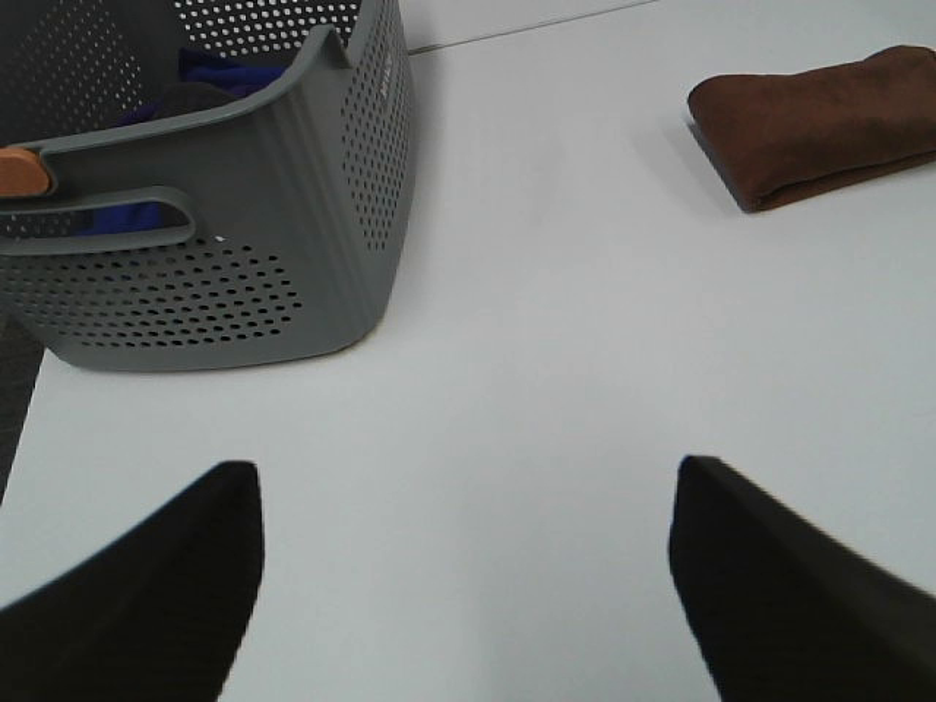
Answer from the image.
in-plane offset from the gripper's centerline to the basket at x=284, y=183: 8.6 centimetres to the left, 0.8 centimetres up.
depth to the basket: 35.7 centimetres.
